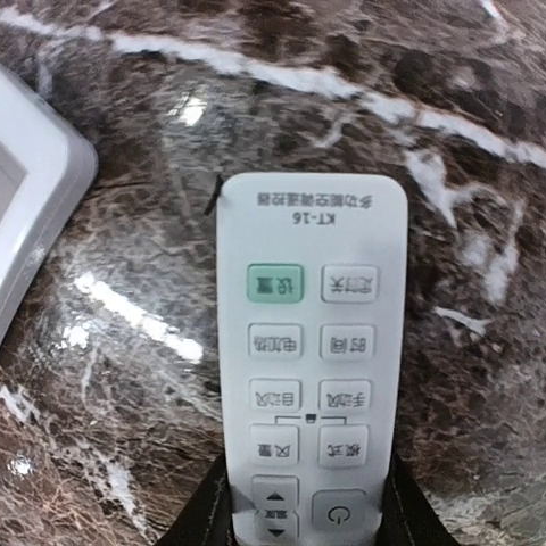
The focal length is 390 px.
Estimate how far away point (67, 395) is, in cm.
9.3
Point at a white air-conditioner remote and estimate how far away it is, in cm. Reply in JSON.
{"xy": [312, 245], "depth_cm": 7.0}
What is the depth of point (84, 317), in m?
0.091
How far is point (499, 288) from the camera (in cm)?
9.1
